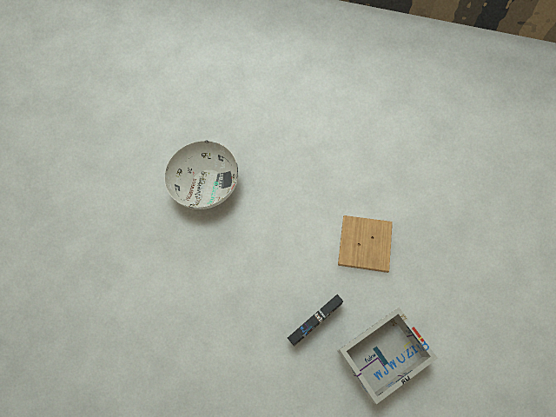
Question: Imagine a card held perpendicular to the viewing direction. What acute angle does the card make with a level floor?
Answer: 22°.

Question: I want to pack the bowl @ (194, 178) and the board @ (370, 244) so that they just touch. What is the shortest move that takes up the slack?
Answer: 0.19 metres.

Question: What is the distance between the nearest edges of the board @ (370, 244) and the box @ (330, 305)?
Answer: 0.05 metres.

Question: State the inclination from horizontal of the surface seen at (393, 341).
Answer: 0°.

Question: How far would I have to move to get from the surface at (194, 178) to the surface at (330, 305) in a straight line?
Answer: 0.33 metres.

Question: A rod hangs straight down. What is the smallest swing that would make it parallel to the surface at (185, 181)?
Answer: 52°.

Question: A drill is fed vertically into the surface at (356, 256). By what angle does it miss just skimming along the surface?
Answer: 90°.

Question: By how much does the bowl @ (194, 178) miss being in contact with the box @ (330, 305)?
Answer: 0.23 metres.

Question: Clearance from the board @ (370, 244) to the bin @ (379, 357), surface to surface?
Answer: 0.06 metres.

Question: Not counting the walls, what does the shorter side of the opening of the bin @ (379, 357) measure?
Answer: 0.07 metres.

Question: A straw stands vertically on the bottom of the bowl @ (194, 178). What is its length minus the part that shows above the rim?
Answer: 0.05 metres.

